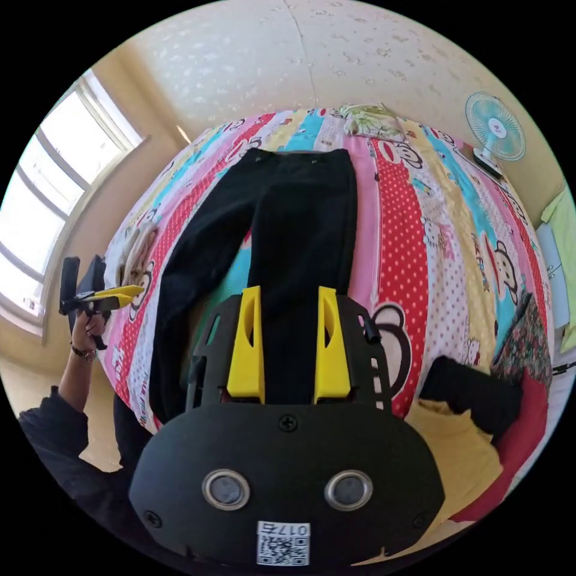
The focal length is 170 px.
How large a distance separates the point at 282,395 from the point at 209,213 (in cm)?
47.2

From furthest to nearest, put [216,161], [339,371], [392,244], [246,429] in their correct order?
[216,161]
[392,244]
[339,371]
[246,429]

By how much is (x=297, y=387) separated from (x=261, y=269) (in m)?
0.219

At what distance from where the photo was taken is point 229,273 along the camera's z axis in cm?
35.2

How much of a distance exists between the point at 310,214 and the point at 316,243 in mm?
77

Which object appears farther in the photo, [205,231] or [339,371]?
[205,231]

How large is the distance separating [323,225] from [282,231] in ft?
0.278

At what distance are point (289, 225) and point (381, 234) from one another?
194 millimetres

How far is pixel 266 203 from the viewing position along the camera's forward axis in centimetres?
34.3

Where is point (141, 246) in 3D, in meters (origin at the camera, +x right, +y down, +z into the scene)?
(-0.524, -0.167, 0.445)

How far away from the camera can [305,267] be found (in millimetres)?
301

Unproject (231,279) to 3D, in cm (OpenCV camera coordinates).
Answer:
(-12.2, -3.1, 34.7)

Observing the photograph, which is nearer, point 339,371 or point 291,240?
point 339,371

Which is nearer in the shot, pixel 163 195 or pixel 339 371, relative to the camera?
pixel 339 371

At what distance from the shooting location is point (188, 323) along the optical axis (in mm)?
325

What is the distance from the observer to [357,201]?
0.339m

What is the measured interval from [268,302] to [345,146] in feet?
1.965

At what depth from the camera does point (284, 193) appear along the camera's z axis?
0.355 metres

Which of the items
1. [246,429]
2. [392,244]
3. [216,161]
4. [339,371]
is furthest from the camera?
[216,161]

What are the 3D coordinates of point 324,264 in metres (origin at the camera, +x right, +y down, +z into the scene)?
(0.066, -0.053, 0.297)

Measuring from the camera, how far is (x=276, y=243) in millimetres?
320

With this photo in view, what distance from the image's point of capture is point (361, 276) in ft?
0.949

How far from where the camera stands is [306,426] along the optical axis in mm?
43
